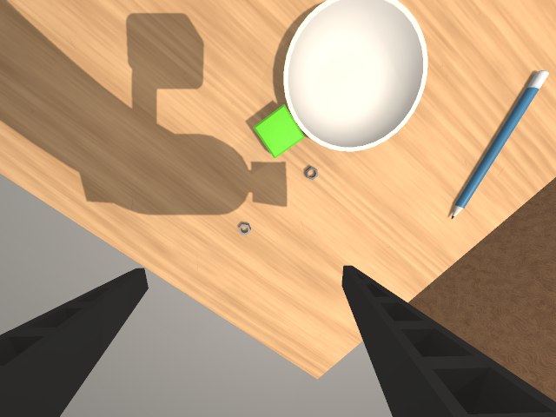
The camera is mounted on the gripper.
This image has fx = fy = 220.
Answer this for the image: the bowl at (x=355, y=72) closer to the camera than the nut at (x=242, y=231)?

yes

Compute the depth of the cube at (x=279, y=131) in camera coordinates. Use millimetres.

156

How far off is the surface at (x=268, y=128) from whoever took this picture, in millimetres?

155

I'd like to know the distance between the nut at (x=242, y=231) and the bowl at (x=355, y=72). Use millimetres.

156

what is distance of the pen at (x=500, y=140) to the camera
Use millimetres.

175

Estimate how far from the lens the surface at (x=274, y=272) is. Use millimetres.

217

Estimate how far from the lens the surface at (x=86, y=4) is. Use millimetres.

158

